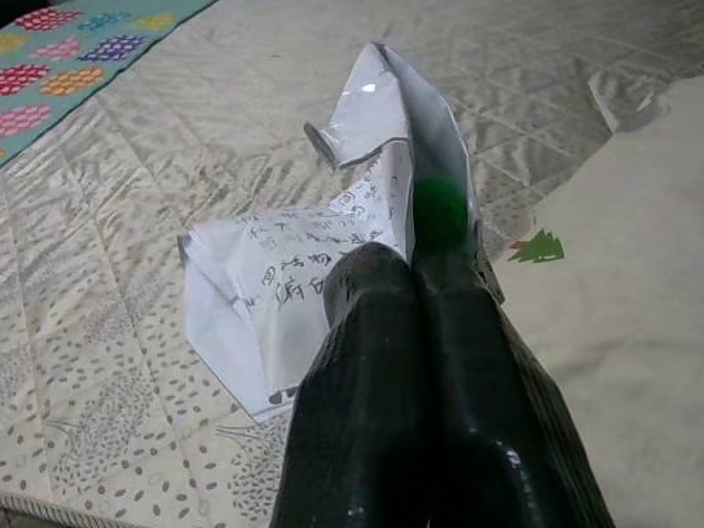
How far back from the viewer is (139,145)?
0.834m

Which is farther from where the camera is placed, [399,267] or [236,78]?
[236,78]

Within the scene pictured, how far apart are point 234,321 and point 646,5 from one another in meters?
1.243

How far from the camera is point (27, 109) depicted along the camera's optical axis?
0.989 m

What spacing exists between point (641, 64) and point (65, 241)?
92.3cm

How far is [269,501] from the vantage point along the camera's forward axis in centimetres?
39.4

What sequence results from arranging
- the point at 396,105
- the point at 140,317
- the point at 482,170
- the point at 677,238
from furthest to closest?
the point at 482,170 → the point at 140,317 → the point at 677,238 → the point at 396,105

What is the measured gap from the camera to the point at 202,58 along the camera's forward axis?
3.540 feet

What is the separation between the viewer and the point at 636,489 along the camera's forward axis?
0.868ft

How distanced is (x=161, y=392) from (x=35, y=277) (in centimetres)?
26.4

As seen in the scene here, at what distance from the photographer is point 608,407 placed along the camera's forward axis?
28.5 centimetres

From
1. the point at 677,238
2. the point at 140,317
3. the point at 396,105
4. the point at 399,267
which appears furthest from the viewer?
the point at 140,317

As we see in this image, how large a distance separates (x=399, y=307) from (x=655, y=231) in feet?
1.107

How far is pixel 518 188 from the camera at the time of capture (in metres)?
0.644

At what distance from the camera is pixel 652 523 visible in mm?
258

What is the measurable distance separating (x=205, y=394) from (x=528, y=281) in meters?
0.293

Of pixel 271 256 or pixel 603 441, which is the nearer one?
pixel 271 256

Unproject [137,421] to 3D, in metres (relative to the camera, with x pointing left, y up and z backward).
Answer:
(0.183, -0.134, -0.457)

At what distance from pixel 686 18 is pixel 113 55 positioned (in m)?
1.180

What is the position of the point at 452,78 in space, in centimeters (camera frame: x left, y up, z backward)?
(-17.3, 31.9, -88.5)

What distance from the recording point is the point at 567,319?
32.2 cm

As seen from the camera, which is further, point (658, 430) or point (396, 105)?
point (658, 430)

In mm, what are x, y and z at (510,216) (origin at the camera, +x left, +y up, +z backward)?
(-185, 55, -604)
